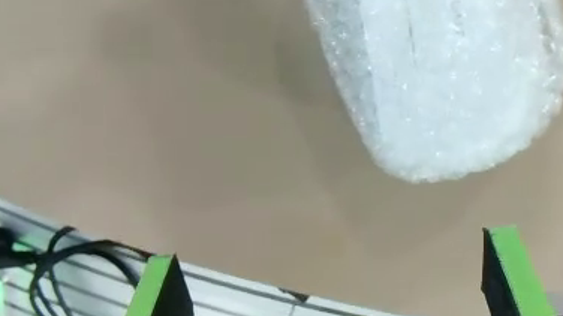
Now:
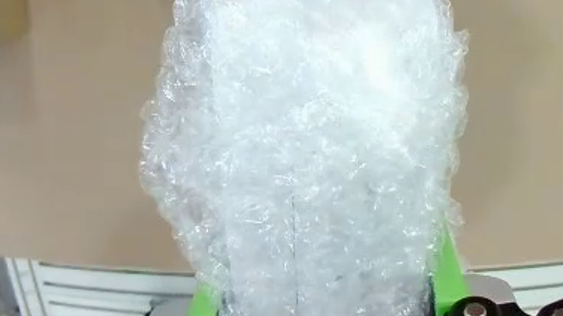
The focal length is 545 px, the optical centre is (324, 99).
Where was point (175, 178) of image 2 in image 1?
moved
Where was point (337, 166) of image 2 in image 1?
moved
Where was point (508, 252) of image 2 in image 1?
[471, 309]
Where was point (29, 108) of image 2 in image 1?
out of view
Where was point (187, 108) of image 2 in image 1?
moved
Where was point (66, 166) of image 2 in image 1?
out of view
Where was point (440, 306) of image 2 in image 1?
on the gripper
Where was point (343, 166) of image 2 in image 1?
moved
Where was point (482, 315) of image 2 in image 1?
on the gripper
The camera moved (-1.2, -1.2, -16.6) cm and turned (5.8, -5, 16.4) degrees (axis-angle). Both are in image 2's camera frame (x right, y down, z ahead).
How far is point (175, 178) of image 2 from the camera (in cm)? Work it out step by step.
Match in image 1: it moved, so can't triangulate
Depth ≈ 10.6 cm
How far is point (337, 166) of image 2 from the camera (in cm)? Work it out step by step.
Match in image 1: it moved, so can't triangulate
Depth ≈ 10.3 cm
